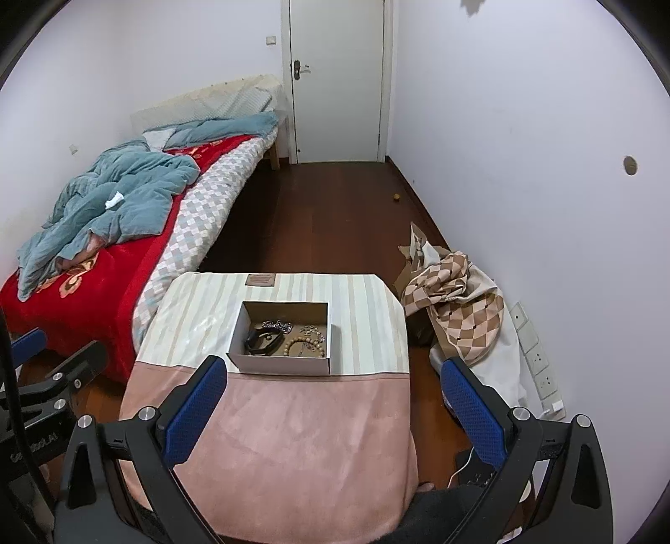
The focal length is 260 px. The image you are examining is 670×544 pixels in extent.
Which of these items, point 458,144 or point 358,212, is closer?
point 458,144

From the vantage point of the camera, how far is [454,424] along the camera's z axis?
0.756 meters

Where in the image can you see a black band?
(260, 340)

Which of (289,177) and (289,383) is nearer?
(289,383)

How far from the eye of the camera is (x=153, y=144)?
61.90 inches

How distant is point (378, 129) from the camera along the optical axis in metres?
2.097

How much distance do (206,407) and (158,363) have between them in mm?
516

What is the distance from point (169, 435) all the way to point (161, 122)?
9.038ft

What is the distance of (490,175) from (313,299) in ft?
2.820

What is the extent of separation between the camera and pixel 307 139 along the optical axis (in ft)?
7.064

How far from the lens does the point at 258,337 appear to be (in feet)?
1.686

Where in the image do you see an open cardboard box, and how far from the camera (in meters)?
(281, 365), 0.433 meters

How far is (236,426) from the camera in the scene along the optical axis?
1.270 ft

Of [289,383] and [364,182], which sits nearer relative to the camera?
[289,383]

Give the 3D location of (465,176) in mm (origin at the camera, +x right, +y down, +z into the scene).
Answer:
(626, -511, 1030)

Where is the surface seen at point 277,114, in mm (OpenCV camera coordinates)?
(-472, -1436, 1797)

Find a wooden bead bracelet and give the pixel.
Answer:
(302, 346)

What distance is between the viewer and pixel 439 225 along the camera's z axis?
1.407 metres

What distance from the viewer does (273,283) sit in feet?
2.038

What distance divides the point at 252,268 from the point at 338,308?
876mm
